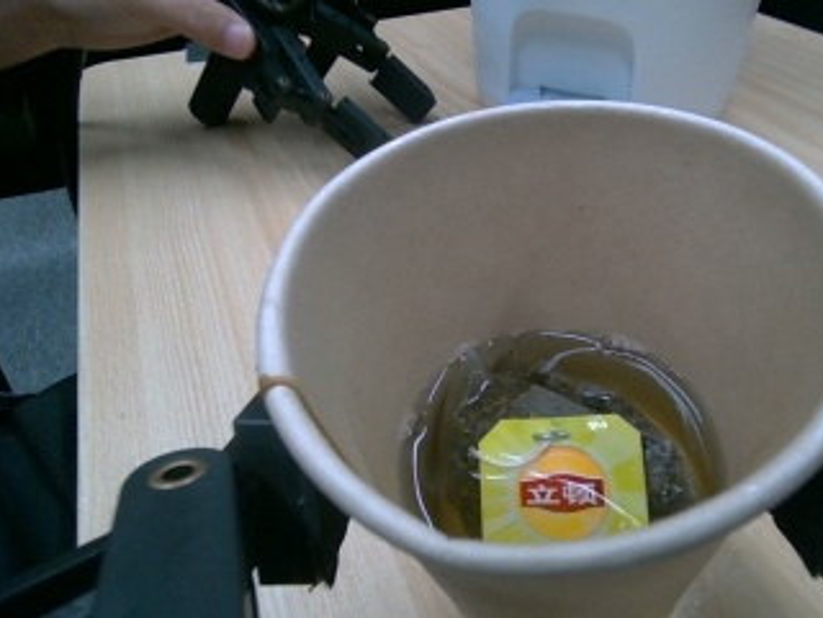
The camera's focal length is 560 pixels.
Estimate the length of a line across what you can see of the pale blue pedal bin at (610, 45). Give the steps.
True size ≈ 15.8 cm
Edge pixels: (477, 57), (741, 57)
Size in pixels = 741 - 477 = 264 px
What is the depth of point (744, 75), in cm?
43.2
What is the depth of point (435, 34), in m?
0.499
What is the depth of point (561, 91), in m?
0.337
